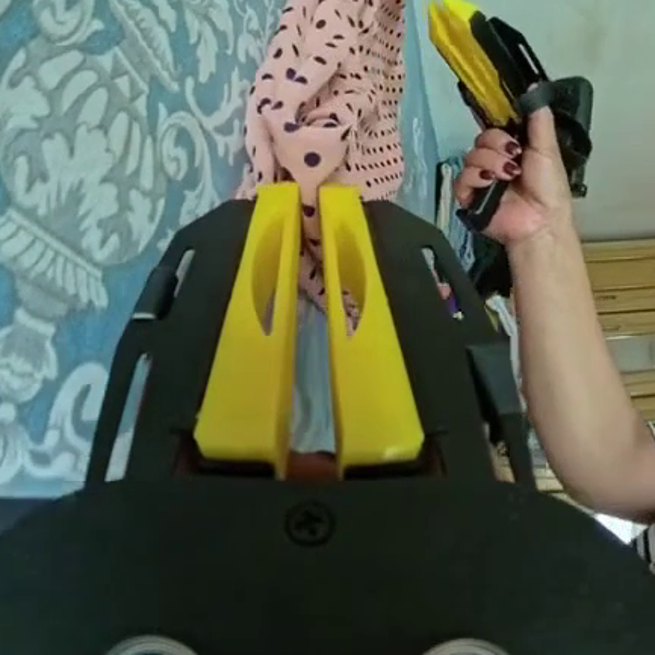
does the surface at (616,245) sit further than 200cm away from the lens yes
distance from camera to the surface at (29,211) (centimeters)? 12.5
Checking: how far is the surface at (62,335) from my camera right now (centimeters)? 14.7
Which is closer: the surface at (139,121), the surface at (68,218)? surface at (68,218)
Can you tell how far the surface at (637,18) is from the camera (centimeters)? 101.9
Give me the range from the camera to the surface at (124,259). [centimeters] 17.7
